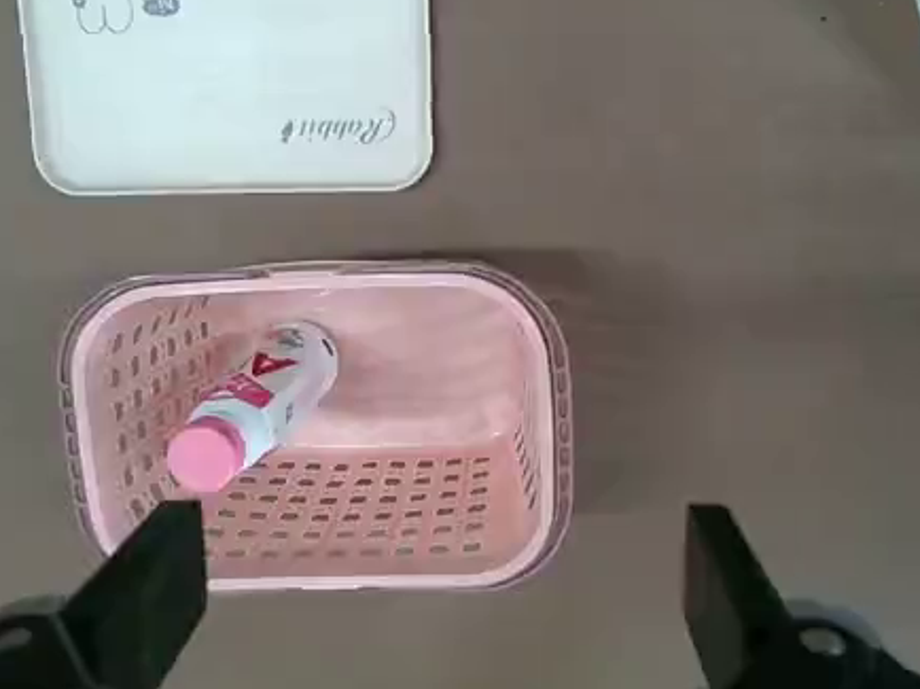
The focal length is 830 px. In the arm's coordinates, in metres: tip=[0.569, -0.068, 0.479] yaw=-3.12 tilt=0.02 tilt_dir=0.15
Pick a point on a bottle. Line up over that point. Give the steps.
Bottle: at (246, 416)
Going straight down, the gripper lands at: (508, 233)
Gap right in the image ~ -0.150 m
Gap up in the image ~ -0.089 m
Image right, in the arm's axes = (cos(yaw), sin(yaw)) = (cos(-3.12), sin(-3.12)) = (-1.000, -0.022)
Image up, in the arm's axes = (-sin(yaw), cos(yaw)) = (0.022, -1.000)
Move = gap right * image right + gap up * image up = -0.150 * (-1.000, -0.022) + (-0.089) * (0.022, -1.000) = (0.148, 0.092) m
Goal = tip + move = (0.569, -0.068) + (0.148, 0.092) = (0.717, 0.024) m
Distance to move = sqrt(0.148**2 + 0.092**2) = 0.174 m
Lined up already (within 0.02 m)? 0.174 >= 0.02, so no
